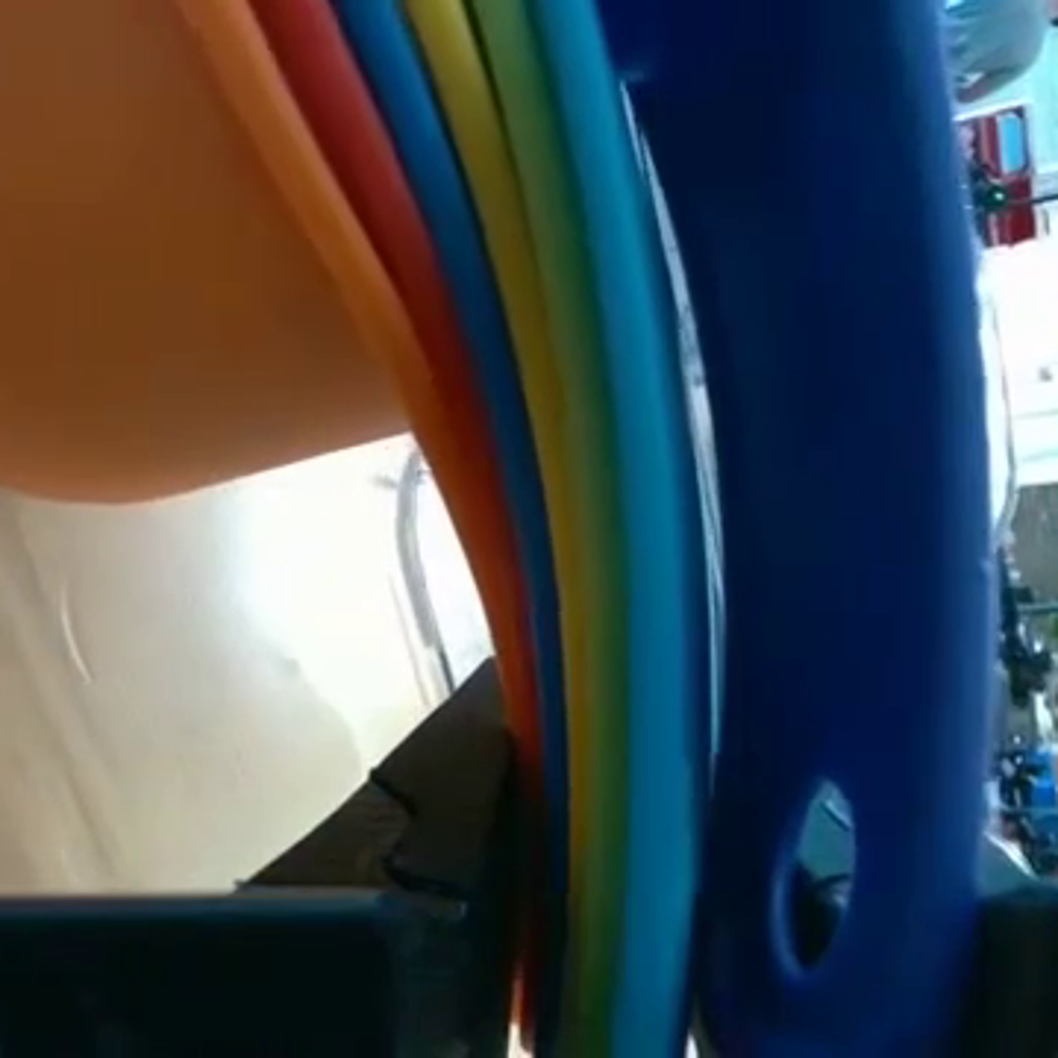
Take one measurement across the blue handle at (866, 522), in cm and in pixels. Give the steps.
True size ≈ 1.4 cm
Edge pixels: (724, 533), (985, 514)
Size in pixels = √((985 - 724)² + (533 - 514)²) = 262 px
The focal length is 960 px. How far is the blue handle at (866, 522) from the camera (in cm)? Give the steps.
Depth = focal length × true size / size in pixels = 960 × 1.4 / 262 = 5.1 cm
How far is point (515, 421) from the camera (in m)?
0.062
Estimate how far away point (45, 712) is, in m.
0.113
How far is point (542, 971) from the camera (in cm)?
7.1
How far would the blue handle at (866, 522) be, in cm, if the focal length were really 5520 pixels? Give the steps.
Depth = focal length × true size / size in pixels = 5520 × 1.4 / 262 = 29.5 cm
